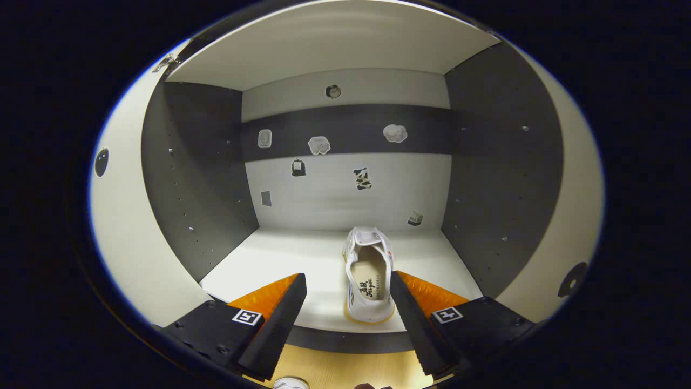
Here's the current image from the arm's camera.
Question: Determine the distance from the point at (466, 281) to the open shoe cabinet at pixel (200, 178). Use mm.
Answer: 519mm.

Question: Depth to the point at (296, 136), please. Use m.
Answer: 0.346m.

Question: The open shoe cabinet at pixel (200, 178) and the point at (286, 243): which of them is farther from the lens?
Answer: The point at (286, 243).

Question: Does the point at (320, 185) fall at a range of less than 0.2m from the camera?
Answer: Nope.

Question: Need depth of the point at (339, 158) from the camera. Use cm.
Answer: 35.5cm.

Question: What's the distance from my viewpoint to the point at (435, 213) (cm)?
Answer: 37.1cm.

